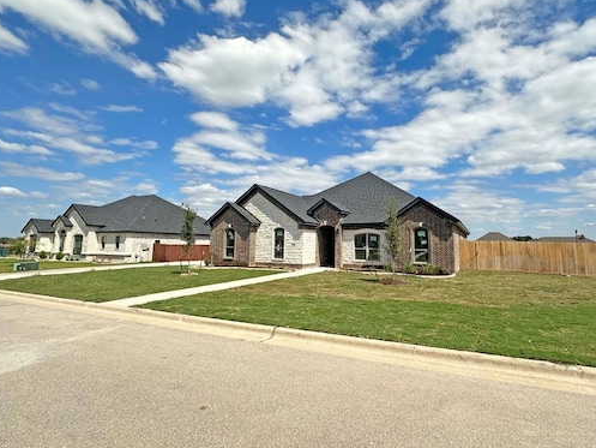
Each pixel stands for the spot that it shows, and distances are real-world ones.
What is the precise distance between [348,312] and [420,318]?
1850 mm

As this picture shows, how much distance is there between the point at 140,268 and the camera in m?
25.4

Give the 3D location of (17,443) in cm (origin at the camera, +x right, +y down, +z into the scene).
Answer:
(-273, 215, 376)

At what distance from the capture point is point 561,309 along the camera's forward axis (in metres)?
9.36

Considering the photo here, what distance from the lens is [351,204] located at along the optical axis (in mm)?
26218

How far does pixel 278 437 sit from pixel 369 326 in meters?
4.38

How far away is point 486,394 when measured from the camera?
14.4 ft

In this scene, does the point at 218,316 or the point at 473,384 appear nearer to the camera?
the point at 473,384

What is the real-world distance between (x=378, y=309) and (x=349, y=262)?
14242 mm

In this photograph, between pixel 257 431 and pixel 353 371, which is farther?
pixel 353 371

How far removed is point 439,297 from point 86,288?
13.7 m

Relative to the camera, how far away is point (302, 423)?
3.84 m

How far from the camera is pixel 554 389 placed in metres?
4.51

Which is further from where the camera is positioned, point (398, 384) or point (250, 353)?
point (250, 353)

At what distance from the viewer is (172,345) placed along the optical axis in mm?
6979

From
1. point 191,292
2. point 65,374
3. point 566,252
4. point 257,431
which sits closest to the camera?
point 257,431

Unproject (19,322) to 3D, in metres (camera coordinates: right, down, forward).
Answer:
(-6.86, 2.43, 9.38)

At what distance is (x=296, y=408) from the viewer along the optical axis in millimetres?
4172

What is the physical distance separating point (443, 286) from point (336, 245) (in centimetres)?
1042

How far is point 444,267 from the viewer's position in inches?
801

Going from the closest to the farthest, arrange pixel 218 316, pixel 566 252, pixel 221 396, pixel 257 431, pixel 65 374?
pixel 257 431 → pixel 221 396 → pixel 65 374 → pixel 218 316 → pixel 566 252

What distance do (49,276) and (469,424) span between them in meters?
22.3

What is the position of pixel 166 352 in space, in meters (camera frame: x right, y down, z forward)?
(-2.32, 2.29, 6.53)
